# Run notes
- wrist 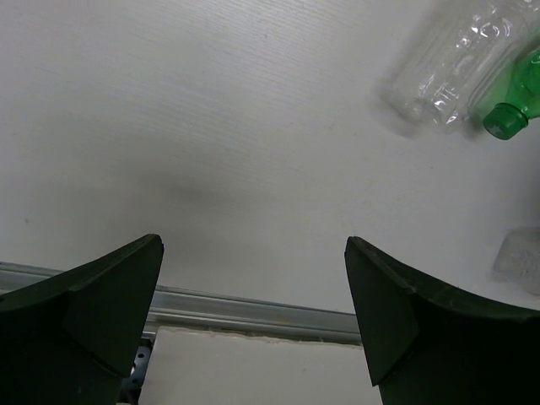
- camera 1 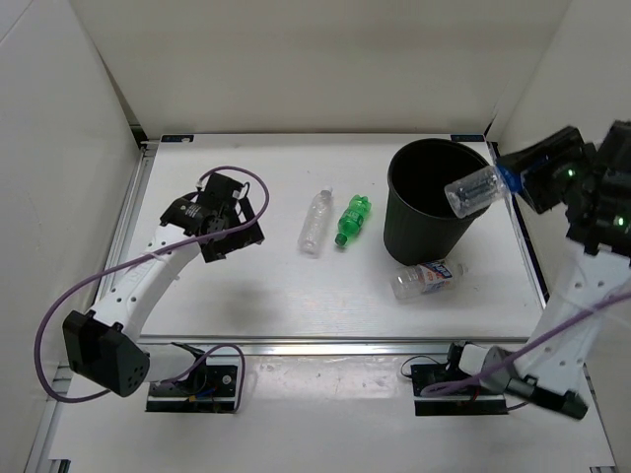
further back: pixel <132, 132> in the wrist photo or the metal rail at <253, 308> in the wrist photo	metal rail at <253, 308> in the wrist photo
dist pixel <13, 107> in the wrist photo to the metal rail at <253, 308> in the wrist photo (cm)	28.8
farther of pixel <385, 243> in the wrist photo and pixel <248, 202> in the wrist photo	pixel <385, 243> in the wrist photo
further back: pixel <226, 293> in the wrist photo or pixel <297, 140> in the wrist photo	pixel <226, 293> in the wrist photo
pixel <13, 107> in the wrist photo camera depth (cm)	24.6
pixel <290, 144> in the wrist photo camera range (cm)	30.1
